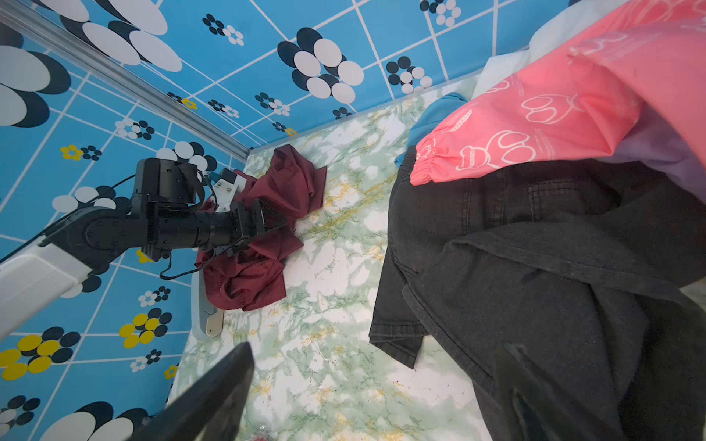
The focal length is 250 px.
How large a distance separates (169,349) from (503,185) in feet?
2.88

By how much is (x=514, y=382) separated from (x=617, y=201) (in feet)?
0.81

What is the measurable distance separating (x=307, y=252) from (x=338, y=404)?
242 millimetres

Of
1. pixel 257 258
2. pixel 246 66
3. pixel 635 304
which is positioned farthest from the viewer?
pixel 246 66

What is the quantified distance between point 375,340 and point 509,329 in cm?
17.6

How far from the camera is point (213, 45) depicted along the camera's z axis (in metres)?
0.51

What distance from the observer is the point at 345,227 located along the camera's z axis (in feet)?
1.52

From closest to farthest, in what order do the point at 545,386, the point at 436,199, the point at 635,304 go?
the point at 545,386
the point at 635,304
the point at 436,199

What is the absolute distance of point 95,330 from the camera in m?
0.56

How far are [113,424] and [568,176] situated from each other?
98.8 cm

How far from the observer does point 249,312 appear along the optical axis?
0.53 m

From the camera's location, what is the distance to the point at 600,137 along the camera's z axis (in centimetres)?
20.2

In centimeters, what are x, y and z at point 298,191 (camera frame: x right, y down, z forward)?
(-15.1, -4.6, 52.6)

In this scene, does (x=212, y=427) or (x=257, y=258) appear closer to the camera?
(x=212, y=427)

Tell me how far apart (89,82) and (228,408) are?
0.88m

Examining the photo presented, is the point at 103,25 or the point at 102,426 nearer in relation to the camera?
the point at 103,25

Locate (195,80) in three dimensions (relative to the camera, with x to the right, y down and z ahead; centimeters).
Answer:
(-43.2, -31.1, 60.8)

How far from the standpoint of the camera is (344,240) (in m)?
0.45

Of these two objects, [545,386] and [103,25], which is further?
[103,25]

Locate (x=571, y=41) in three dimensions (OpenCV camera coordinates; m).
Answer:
(0.196, -0.158, 0.240)

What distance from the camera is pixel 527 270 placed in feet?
0.71

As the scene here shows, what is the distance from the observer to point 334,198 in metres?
0.50

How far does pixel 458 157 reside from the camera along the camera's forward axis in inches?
9.87
